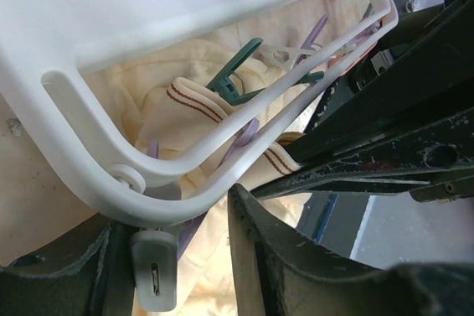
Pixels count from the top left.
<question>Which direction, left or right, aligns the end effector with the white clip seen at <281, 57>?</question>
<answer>right</answer>
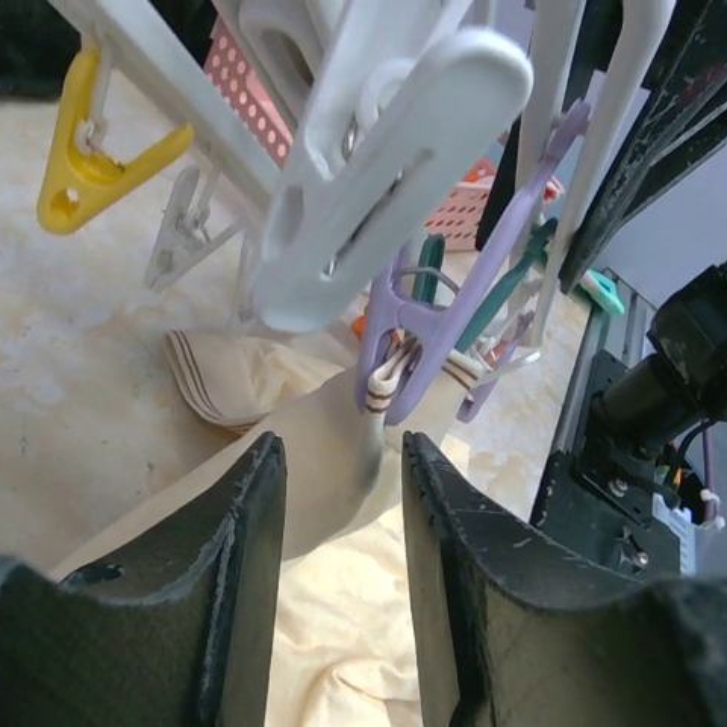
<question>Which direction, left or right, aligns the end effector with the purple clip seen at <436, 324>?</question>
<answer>right</answer>
